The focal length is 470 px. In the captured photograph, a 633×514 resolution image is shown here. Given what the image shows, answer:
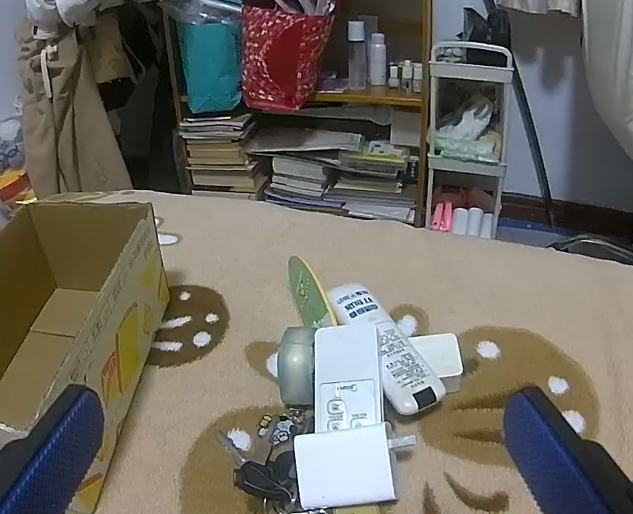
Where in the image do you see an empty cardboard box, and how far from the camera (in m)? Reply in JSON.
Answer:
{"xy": [30, 334], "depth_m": 0.412}

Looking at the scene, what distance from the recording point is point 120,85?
1.239 meters

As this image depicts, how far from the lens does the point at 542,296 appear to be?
0.456m

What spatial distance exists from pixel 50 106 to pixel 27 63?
0.143 meters

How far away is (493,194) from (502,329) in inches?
39.27

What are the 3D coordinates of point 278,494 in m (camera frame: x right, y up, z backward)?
(-0.024, -0.158, -0.286)

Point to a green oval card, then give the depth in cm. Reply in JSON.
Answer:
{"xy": [309, 293], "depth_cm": 42.9}

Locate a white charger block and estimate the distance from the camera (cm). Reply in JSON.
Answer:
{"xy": [343, 468], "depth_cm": 28.0}

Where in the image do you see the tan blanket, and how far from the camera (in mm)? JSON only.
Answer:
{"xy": [611, 433], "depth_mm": 303}

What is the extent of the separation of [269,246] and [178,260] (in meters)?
0.108

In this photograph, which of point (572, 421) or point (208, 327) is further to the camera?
point (208, 327)

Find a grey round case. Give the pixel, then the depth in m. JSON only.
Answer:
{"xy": [296, 368], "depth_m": 0.342}

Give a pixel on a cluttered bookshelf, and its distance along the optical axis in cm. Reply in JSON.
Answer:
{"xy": [306, 90], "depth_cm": 109.3}

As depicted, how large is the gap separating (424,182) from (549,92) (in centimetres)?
49.7

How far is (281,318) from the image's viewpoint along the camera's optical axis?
44.6 centimetres

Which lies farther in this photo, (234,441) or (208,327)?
(208,327)

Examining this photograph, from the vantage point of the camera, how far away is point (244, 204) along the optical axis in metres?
0.651

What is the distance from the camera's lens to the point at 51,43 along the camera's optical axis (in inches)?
40.48

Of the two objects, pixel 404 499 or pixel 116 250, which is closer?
pixel 404 499

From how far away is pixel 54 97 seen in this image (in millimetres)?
1102

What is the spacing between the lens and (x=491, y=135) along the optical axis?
110.1 cm

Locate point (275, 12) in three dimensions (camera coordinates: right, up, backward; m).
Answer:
(-0.090, 0.554, -0.967)

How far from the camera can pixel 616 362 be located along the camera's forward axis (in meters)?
0.364
